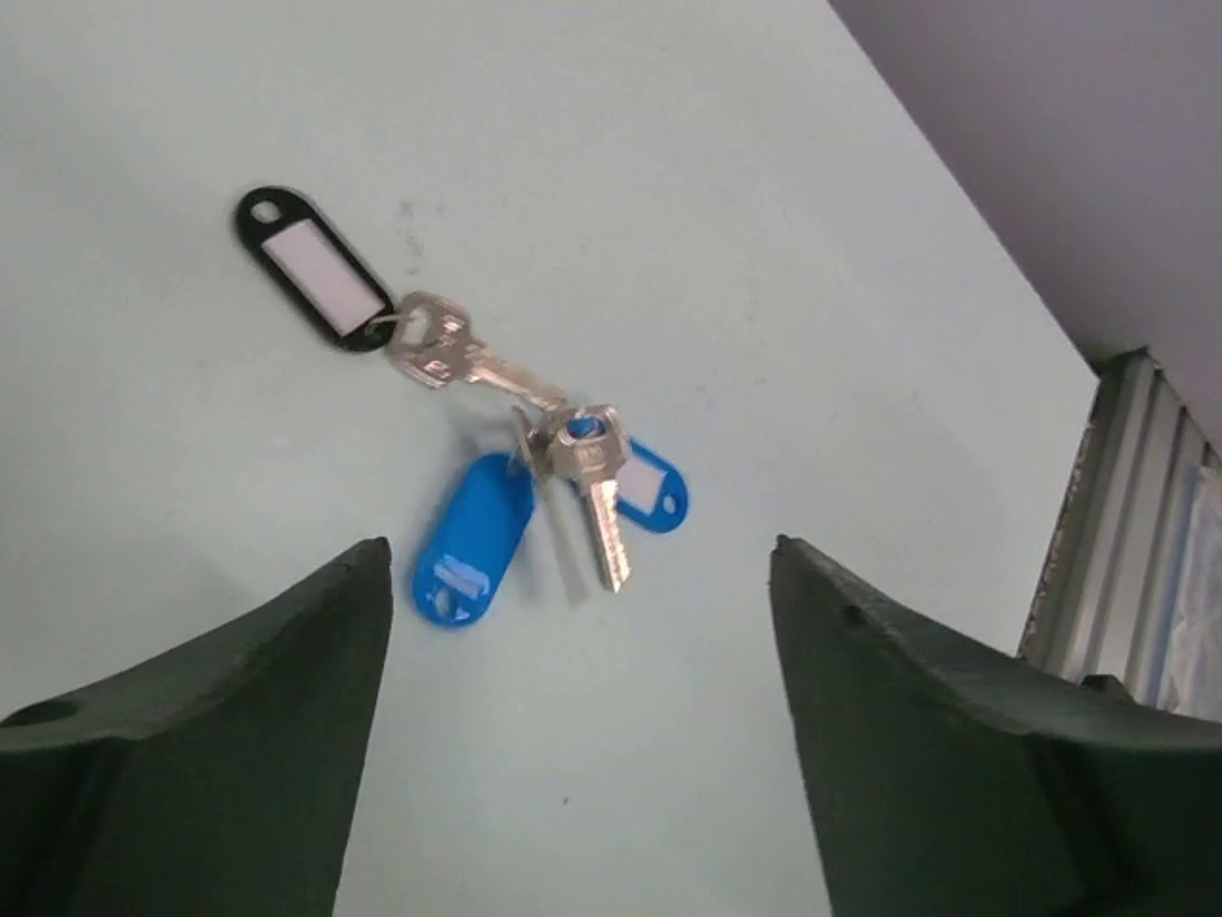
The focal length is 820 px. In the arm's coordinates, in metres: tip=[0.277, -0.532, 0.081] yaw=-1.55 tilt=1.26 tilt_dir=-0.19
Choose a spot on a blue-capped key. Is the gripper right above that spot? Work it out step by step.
Blue-capped key: pixel (474, 543)
Spot straight below the gripper: (440, 609)
Gap right in the image ≈ 0.007 m
Gap up in the image ≈ 0.017 m
Image right, in the arm's axes = (cos(yaw), sin(yaw)) = (cos(-1.55), sin(-1.55)) = (0.021, -1.000)
Image up, in the arm's axes = (-sin(yaw), cos(yaw)) = (1.000, 0.021)
Move = gap right · image right + gap up · image up = 0.007 · (0.021, -1.000) + 0.017 · (1.000, 0.021) = (0.017, -0.007) m
Goal = tip + move = (0.277, -0.532) + (0.017, -0.007) = (0.294, -0.539) m
Length of the move = √(0.017² + (-0.007)²) = 0.018 m
Lined up (within 0.02 m)? 0.018 < 0.02, so yes
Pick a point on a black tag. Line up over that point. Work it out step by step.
Black tag: pixel (289, 237)
Spot straight below the gripper: (440, 609)
Gap right in the image ≈ -0.046 m
Gap up in the image ≈ 0.087 m
Image right, in the arm's axes = (cos(yaw), sin(yaw)) = (cos(-1.55), sin(-1.55)) = (0.021, -1.000)
Image up, in the arm's axes = (-sin(yaw), cos(yaw)) = (1.000, 0.021)
Move = gap right · image right + gap up · image up = -0.046 · (0.021, -1.000) + 0.087 · (1.000, 0.021) = (0.086, 0.048) m
Goal = tip + move = (0.277, -0.532) + (0.086, 0.048) = (0.363, -0.484) m
Length of the move = √(0.086² + 0.048²) = 0.098 m
Lined up before moving (within 0.02 m)? 0.098 ≥ 0.02, so no
